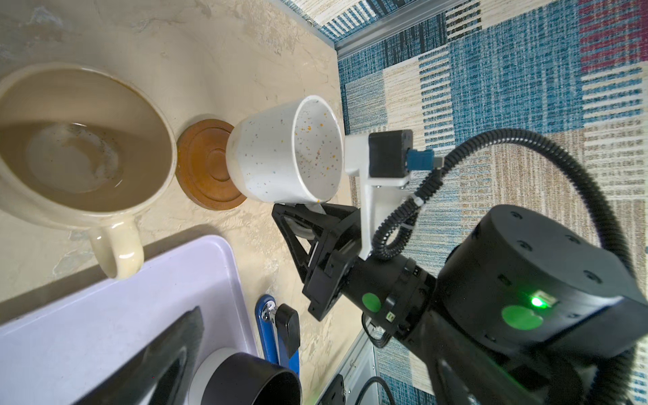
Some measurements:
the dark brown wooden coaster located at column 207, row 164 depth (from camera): 28.2 centimetres
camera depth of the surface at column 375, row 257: 18.4 centimetres
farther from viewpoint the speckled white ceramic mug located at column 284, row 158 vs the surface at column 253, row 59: the surface at column 253, row 59
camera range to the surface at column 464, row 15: 47.4 centimetres
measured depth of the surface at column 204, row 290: 27.6 centimetres
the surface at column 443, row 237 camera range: 54.9 centimetres
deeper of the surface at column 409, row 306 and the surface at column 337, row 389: the surface at column 337, row 389
